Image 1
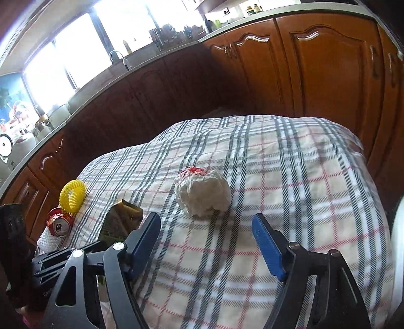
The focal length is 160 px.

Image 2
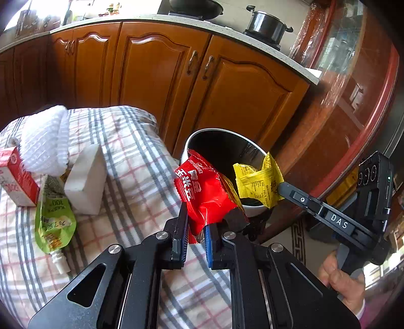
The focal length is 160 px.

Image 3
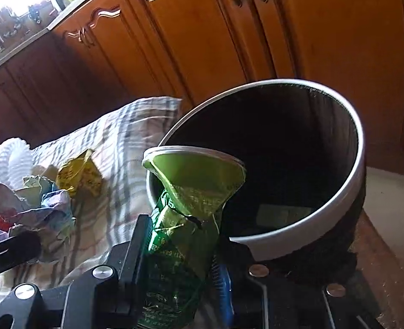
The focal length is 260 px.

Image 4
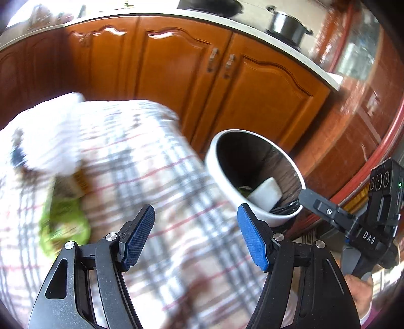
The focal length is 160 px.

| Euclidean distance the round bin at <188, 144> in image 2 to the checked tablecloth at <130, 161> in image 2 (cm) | 10 |
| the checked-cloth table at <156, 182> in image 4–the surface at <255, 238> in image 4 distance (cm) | 14 |
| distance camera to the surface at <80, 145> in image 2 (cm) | 22 |
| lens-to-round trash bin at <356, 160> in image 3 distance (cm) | 16 |
